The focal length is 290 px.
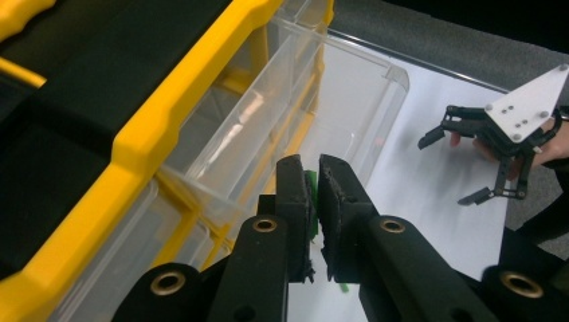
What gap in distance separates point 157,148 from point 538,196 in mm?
1500

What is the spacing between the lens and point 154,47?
0.145 metres

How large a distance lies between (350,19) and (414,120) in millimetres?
1089

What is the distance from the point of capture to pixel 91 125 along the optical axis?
12.6cm

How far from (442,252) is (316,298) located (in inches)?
7.53

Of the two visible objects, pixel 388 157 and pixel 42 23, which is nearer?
pixel 42 23

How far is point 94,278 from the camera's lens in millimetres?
126

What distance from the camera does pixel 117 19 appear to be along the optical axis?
15.4cm

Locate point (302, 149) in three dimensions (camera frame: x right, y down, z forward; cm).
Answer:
(2.9, -1.9, 47.9)

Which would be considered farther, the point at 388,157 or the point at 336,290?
the point at 388,157

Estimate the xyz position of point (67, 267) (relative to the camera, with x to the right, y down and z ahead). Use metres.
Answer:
(-0.082, 0.040, 0.109)

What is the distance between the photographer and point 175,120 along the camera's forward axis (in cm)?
13.5

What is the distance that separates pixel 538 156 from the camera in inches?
14.08

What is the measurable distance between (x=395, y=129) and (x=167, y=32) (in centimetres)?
42.6

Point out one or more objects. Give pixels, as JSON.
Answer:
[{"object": "open drawer", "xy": [349, 113]}]

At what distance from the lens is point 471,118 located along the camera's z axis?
15.58 inches

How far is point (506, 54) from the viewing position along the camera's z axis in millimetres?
1311

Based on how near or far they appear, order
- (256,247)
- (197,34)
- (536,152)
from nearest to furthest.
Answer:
(256,247) → (197,34) → (536,152)
